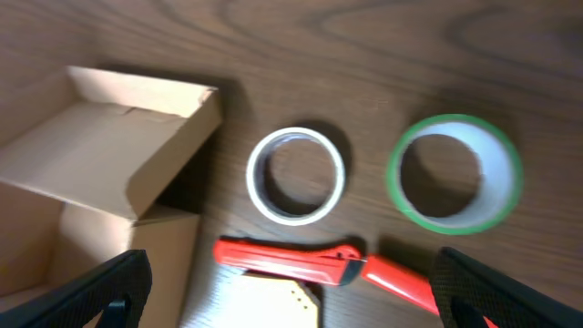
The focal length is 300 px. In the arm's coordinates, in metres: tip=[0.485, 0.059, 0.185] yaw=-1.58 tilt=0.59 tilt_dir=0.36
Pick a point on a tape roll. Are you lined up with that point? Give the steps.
Tape roll: pixel (495, 200)
Spot straight below the gripper: (337, 221)
Error right in the picture ≈ 0.126 m
Error up in the picture ≈ 0.021 m
Picture right, in the arm's axes = (cos(yaw), sin(yaw)) = (cos(-1.58), sin(-1.58)) = (-0.009, -1.000)
Picture up, in the arm's axes = (-sin(yaw), cos(yaw)) = (1.000, -0.009)
Move = error right * picture right + error up * picture up = 0.126 * (-0.009, -1.000) + 0.021 * (1.000, -0.009) = (0.020, -0.126) m
Goal = tip + move = (0.485, 0.059) + (0.020, -0.126) = (0.505, -0.067) m
Distance to move = sqrt(0.020^2 + (-0.126)^2) = 0.128 m
Lined up (within 0.02 m)? 0.128 >= 0.02, so no
